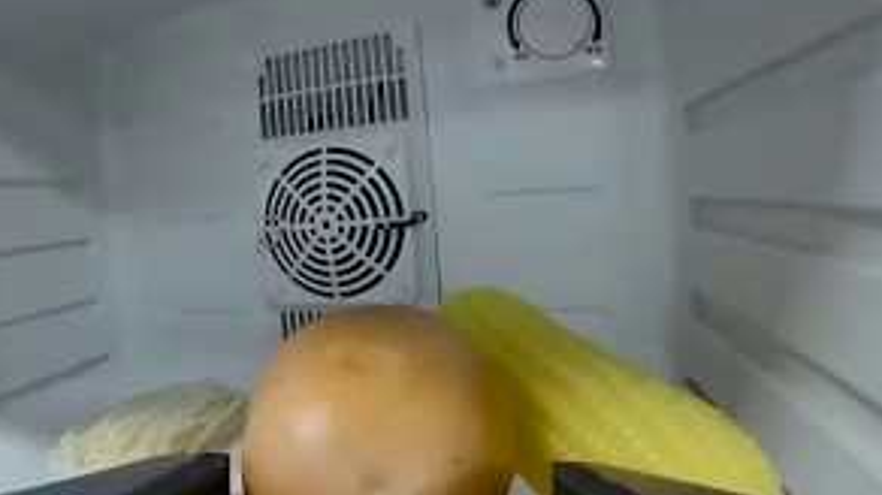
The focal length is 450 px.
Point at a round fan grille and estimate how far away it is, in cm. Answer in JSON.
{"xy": [336, 221], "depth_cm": 23.4}
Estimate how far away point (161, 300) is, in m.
0.288
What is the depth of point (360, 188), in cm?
23.1
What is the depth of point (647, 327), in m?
0.202
